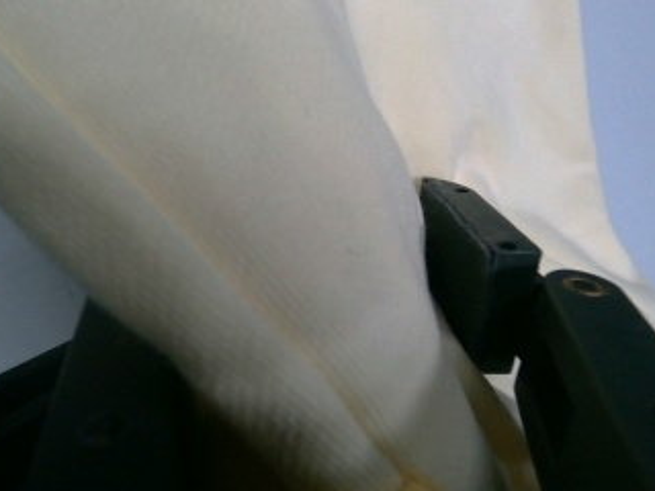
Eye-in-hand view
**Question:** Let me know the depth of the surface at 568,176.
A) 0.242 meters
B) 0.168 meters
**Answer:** B

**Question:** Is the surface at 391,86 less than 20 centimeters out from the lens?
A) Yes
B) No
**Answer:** A

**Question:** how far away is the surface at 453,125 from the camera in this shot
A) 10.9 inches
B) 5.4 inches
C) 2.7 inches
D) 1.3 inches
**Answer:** B

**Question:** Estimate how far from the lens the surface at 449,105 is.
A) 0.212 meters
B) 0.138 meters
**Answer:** B

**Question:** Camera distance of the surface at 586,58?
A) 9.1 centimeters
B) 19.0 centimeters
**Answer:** B

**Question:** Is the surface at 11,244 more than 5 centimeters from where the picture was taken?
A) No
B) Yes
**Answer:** B

